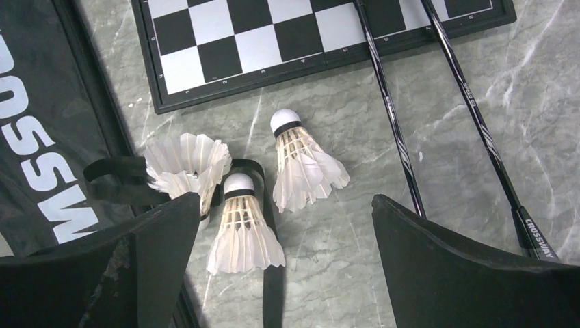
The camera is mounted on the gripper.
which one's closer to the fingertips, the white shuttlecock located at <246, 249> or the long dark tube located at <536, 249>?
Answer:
the white shuttlecock
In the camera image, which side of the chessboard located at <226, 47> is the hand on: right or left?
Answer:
right
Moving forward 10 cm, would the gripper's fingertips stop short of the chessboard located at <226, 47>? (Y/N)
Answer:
Y
